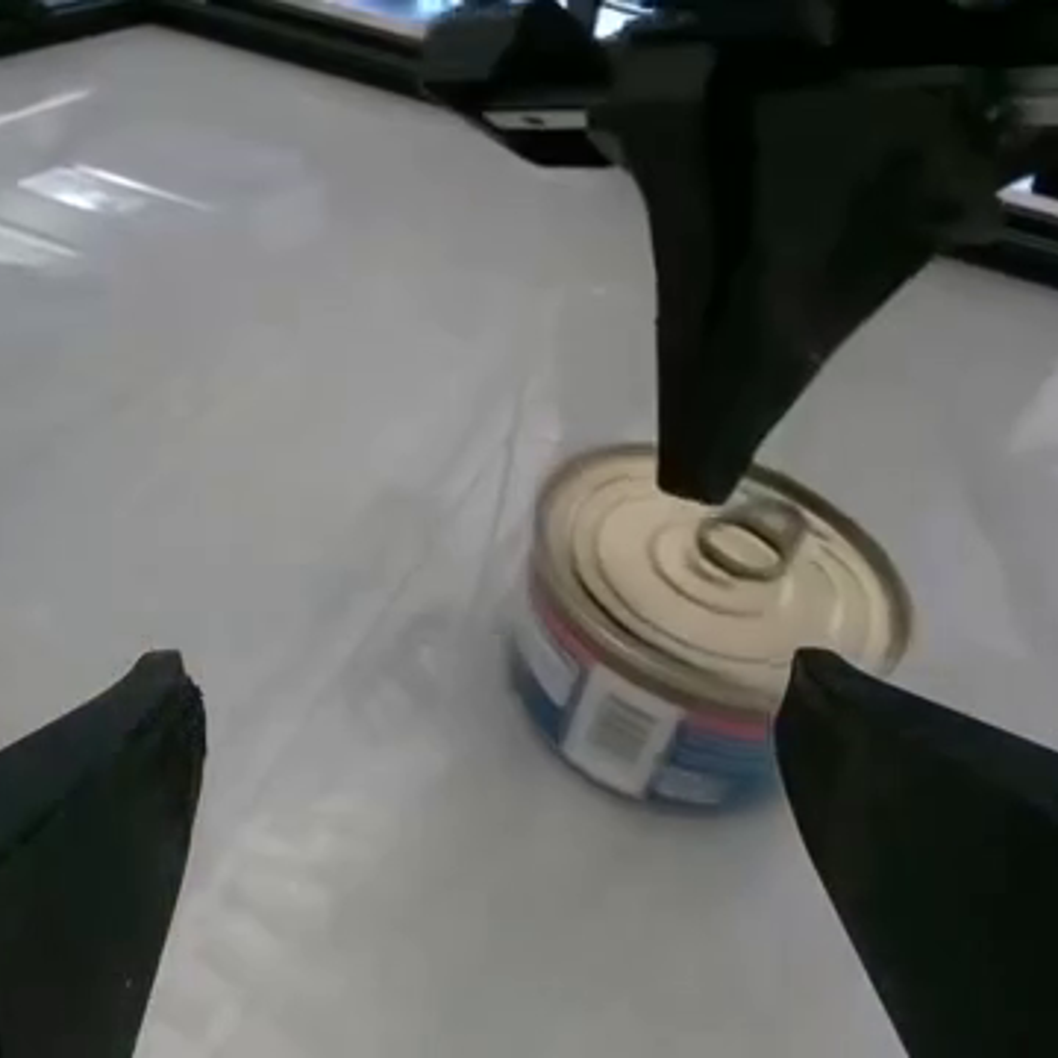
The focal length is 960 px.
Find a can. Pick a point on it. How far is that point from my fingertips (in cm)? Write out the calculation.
Where the fingertips would meet: at (491, 705), depth ≈ 11.0 cm
Can: at (683, 589), depth ≈ 21.6 cm
Forward = object depth - fingertip depth = 21.6 - 11.0 = 10.6 cm
Right of the fingertips ≈ 5.4 cm
Down from the fingertips ≈ -0.8 cm
Distance = √(forward² + right² + down²) = √(10.6² + 5.4² + (-0.8)²) = 11.9 cm
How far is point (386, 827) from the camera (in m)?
0.21
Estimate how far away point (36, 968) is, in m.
0.07
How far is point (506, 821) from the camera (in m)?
0.22
